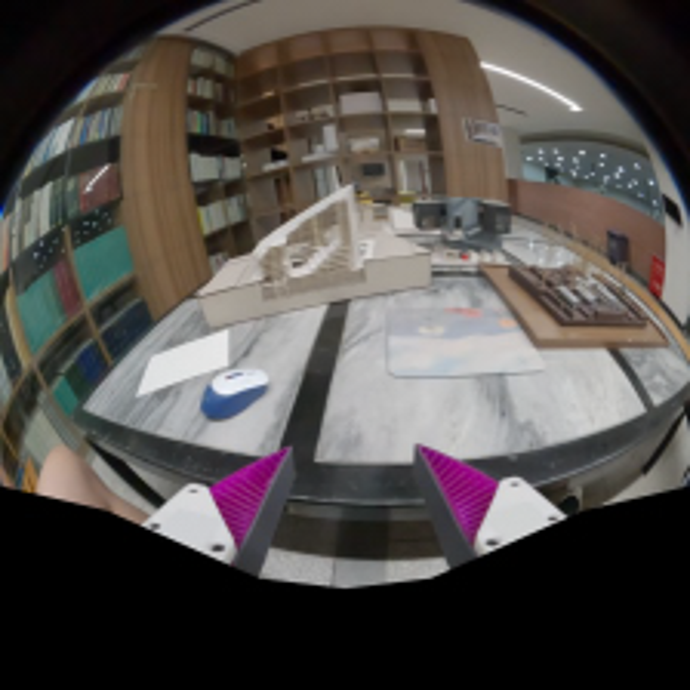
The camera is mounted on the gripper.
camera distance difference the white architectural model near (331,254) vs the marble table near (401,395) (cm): 21.5
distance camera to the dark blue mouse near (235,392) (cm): 34.0
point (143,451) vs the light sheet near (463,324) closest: point (143,451)
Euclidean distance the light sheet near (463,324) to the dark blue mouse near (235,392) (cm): 40.1
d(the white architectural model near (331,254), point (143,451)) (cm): 51.3
